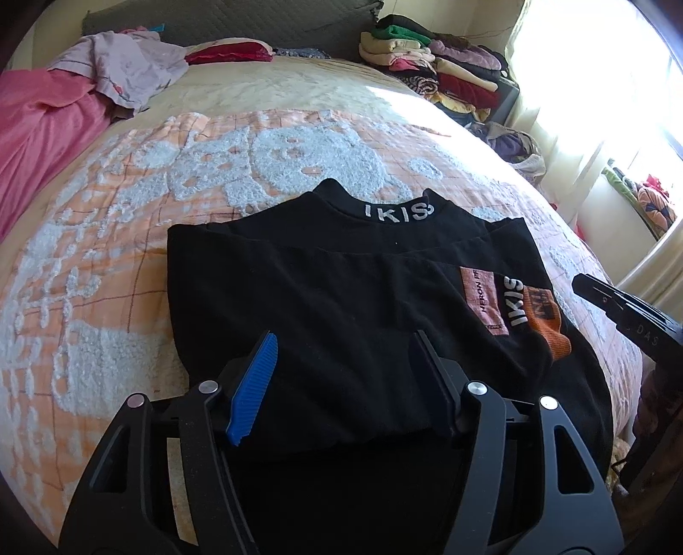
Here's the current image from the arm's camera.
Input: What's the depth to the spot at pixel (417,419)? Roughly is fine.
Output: Around 126 mm
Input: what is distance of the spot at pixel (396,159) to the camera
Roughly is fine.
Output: Around 380 mm
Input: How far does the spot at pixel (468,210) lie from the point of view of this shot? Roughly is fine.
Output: Around 332 mm
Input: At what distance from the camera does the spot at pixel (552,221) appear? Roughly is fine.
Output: Around 408 mm
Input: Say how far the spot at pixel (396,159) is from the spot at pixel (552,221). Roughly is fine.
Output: Around 359 mm
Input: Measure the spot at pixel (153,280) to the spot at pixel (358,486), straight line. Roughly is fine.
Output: Around 195 mm
